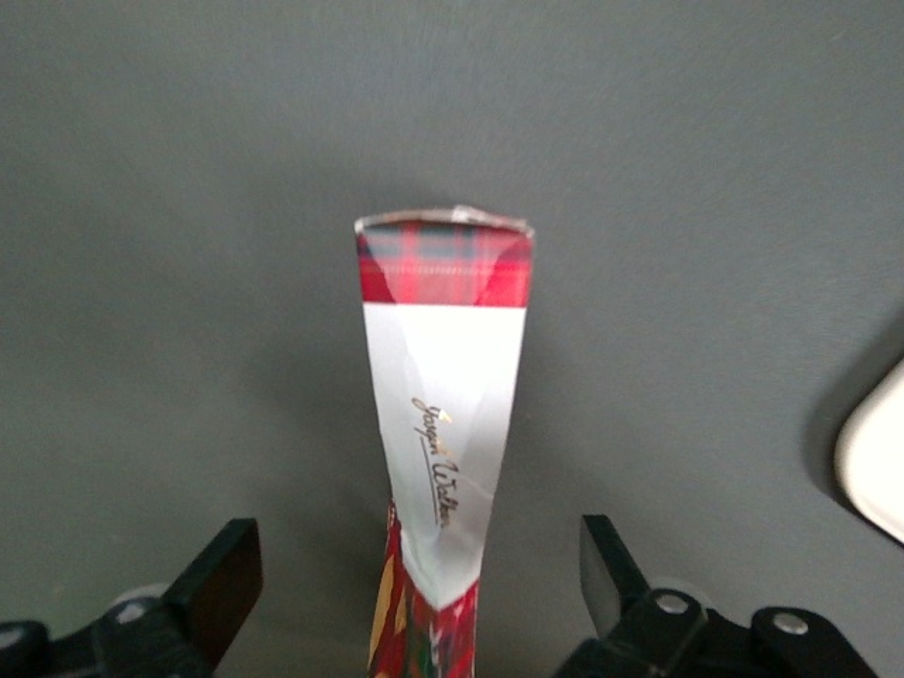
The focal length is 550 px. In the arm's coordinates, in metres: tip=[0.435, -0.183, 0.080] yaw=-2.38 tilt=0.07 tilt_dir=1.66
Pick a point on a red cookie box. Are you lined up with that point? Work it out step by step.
Red cookie box: pixel (445, 425)
Where the gripper would land: (415, 521)
Gap right in the picture ~ 0.012 m
Gap up in the picture ~ 0.043 m
Picture right, in the arm's axes = (cos(yaw), sin(yaw)) = (cos(-2.38), sin(-2.38)) = (-0.724, -0.690)
Picture up, in the arm's axes = (-sin(yaw), cos(yaw)) = (0.690, -0.724)
Move = gap right * picture right + gap up * picture up = 0.012 * (-0.724, -0.690) + 0.043 * (0.690, -0.724) = (0.021, -0.039) m
Target = tip + move = (0.435, -0.183) + (0.021, -0.039) = (0.456, -0.222) m
Distance to move = sqrt(0.021**2 + (-0.039)**2) = 0.044 m
Lined up (within 0.02 m)? 0.044 >= 0.02, so no
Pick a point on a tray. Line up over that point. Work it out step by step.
Tray: pixel (876, 452)
Where the gripper would land: (415, 521)
Gap right in the picture ~ 0.186 m
Gap up in the picture ~ -0.008 m (measured in the arm's xy plane; from this camera angle, the point appears above the landing spot)
Picture right, in the arm's axes = (cos(yaw), sin(yaw)) = (cos(-2.38), sin(-2.38)) = (-0.724, -0.690)
Picture up, in the arm's axes = (-sin(yaw), cos(yaw)) = (0.690, -0.724)
Move = gap right * picture right + gap up * picture up = 0.186 * (-0.724, -0.690) + (-0.008) * (0.690, -0.724) = (-0.140, -0.123) m
Target = tip + move = (0.435, -0.183) + (-0.140, -0.123) = (0.295, -0.306) m
Distance to move = sqrt((-0.140)**2 + (-0.123)**2) = 0.186 m
Lined up before the move (within 0.02 m)? 0.186 >= 0.02, so no
